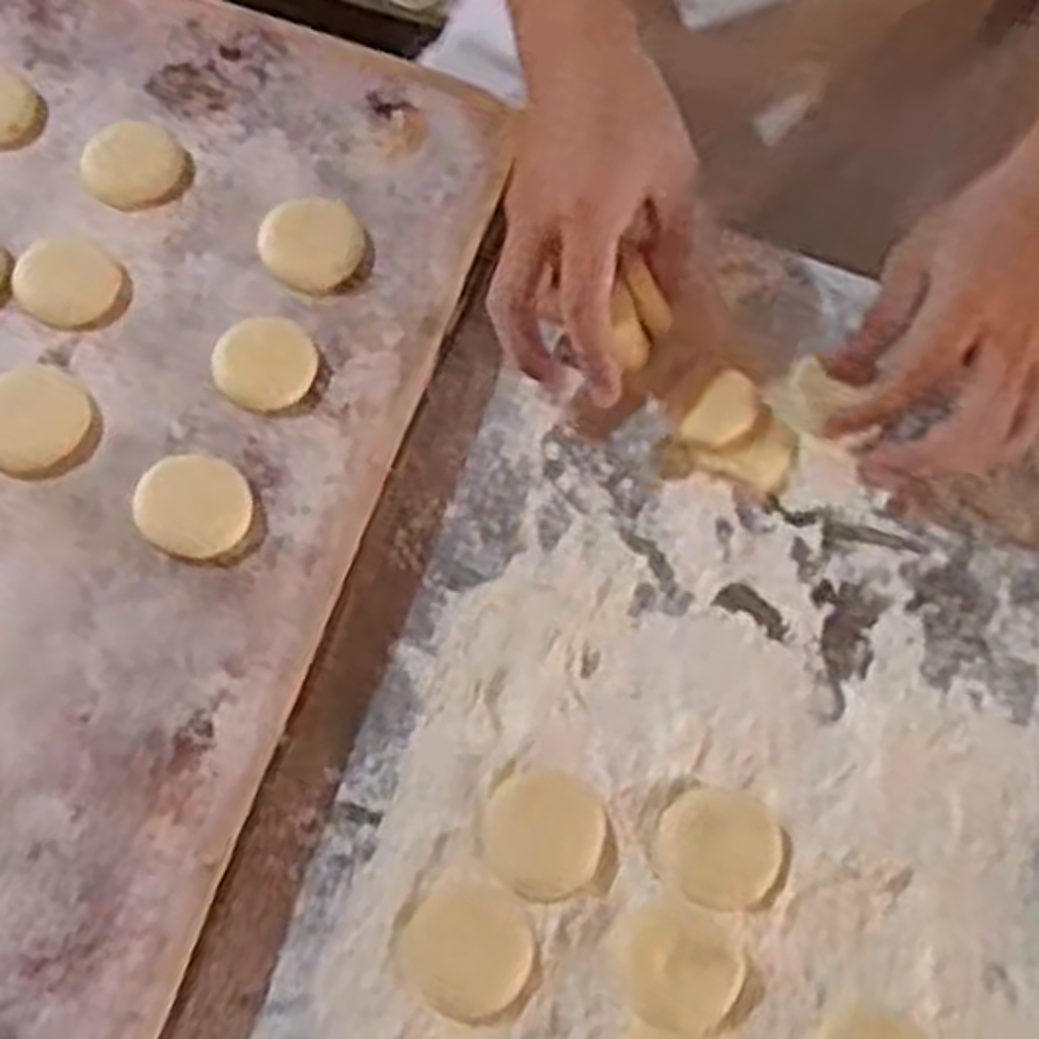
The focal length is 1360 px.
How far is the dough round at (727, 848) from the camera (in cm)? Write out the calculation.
Edge pixels: (653, 848), (786, 848)
True span ≈ 5.5 cm
Span in pixels = 786 - 653 = 133 px
Depth = focal length × true span / span in pixels = 1360 × 5.5 / 133 = 56.2 cm
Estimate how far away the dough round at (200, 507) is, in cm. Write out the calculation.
Edge pixels: (131, 507), (255, 507)
True span ≈ 5.4 cm
Span in pixels = 255 - 131 = 124 px
Depth = focal length × true span / span in pixels = 1360 × 5.4 / 124 = 59.2 cm
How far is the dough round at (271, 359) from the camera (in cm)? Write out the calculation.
Edge pixels: (210, 364), (320, 364)
True span ≈ 5.1 cm
Span in pixels = 320 - 210 = 110 px
Depth = focal length × true span / span in pixels = 1360 × 5.1 / 110 = 63.1 cm
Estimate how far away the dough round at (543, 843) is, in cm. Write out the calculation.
Edge pixels: (543, 770), (543, 902)
True span ≈ 5.4 cm
Span in pixels = 902 - 770 = 132 px
Depth = focal length × true span / span in pixels = 1360 × 5.4 / 132 = 55.6 cm
